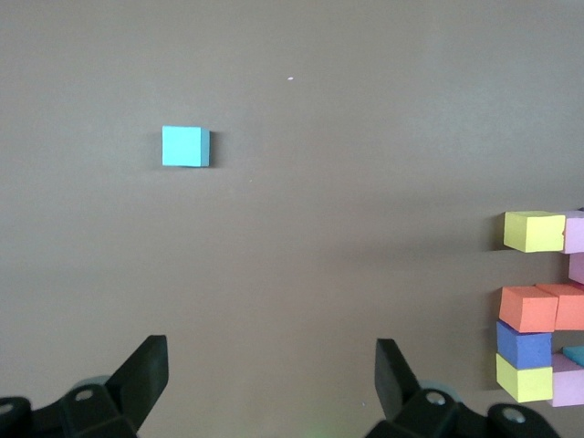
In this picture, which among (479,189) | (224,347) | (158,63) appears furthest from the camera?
(224,347)

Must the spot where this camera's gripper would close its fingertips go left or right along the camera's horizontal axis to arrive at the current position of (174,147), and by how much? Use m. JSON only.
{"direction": "left", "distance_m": 0.173}

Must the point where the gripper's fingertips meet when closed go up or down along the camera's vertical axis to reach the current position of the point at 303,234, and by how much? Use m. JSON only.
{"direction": "up", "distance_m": 0.041}

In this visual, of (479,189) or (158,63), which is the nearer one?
(158,63)

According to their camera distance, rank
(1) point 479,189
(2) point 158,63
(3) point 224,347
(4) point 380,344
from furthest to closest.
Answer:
1. (3) point 224,347
2. (1) point 479,189
3. (2) point 158,63
4. (4) point 380,344

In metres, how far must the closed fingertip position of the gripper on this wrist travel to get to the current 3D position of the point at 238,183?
0.47

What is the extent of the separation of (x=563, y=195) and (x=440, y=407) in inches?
26.78

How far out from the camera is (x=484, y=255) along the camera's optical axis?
2.078 ft

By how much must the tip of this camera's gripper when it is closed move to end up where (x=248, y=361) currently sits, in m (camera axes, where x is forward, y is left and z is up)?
(0.495, 0.076, -0.197)

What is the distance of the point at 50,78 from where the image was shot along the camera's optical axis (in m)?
0.58

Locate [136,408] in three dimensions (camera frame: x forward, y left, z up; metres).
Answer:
(0.125, 0.056, -0.066)

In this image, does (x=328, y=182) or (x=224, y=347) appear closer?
(x=328, y=182)

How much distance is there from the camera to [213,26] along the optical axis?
0.57 metres

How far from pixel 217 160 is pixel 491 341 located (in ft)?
1.98

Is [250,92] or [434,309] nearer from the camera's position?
[250,92]

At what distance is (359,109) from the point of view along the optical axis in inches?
23.22

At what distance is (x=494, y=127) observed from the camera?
1.958 ft

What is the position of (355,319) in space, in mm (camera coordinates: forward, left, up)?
(649, -111, -178)

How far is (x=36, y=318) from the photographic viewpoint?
0.64 m

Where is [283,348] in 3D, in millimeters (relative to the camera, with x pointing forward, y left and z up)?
(656, 21, -232)

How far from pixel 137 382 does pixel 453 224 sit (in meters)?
0.61

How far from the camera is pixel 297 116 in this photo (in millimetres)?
591

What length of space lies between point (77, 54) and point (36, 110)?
0.387 feet

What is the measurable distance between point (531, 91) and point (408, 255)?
0.34 m

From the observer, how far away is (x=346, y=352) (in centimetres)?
65.9

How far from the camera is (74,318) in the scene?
64.4 centimetres

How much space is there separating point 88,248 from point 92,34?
358 mm
